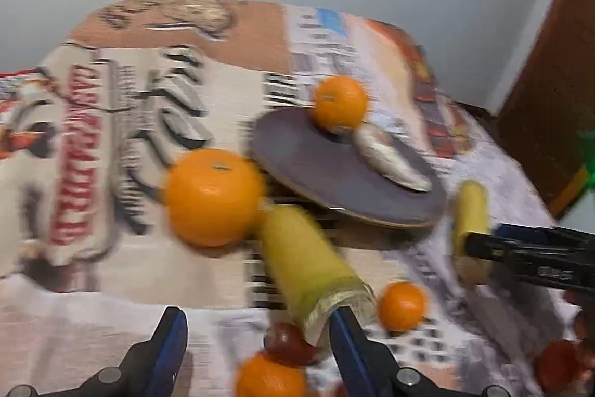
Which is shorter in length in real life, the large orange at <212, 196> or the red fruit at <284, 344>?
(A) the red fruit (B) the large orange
(A) the red fruit
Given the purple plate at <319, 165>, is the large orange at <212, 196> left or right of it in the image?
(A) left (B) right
(A) left
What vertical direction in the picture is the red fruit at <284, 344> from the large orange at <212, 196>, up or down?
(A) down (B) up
(A) down
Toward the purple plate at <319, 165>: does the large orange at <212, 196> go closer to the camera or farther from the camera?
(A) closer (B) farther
(B) farther
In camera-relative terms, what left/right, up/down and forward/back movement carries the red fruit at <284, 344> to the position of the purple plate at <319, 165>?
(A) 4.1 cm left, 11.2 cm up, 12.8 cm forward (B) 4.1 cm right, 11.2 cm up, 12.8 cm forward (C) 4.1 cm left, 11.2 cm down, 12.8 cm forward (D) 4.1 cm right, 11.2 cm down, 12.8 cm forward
(B) 4.1 cm right, 11.2 cm up, 12.8 cm forward
